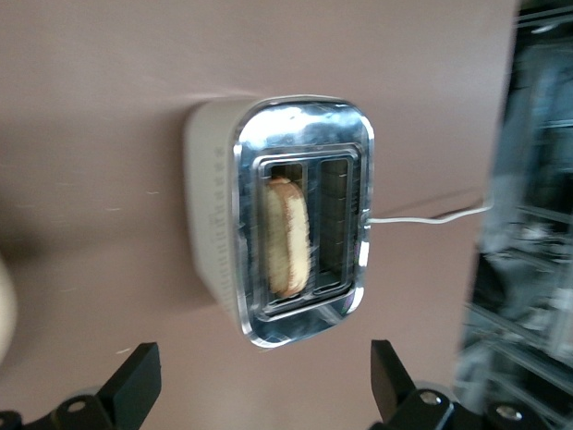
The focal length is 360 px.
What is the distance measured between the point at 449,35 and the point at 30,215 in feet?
2.175

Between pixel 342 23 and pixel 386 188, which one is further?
pixel 386 188

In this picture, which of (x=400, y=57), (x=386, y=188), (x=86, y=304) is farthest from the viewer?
(x=386, y=188)

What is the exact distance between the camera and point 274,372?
61.4cm

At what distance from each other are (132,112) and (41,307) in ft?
0.819

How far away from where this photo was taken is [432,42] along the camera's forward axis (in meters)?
0.583

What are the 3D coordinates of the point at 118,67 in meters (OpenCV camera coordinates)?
(-0.181, -0.160, 0.386)

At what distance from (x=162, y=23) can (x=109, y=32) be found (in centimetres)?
5.6

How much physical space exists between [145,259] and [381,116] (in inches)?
16.26

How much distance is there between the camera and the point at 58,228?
0.399m

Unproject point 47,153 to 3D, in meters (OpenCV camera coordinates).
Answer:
(-0.252, -0.065, 0.376)

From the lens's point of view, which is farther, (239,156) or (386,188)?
(386,188)

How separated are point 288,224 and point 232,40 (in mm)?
264

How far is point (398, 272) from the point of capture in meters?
0.699

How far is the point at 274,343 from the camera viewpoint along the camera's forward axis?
1.193 feet

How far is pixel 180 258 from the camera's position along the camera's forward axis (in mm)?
477

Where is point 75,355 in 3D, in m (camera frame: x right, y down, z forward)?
(-0.265, 0.177, 0.446)

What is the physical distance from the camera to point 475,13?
610 millimetres

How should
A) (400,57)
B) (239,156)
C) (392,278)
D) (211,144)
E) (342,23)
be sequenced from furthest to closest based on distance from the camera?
1. (392,278)
2. (400,57)
3. (342,23)
4. (211,144)
5. (239,156)

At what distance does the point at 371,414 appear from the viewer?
2.579 ft

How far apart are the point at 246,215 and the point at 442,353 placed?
2.519 feet

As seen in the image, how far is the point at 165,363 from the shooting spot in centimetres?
50.9

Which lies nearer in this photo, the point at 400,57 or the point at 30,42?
the point at 30,42
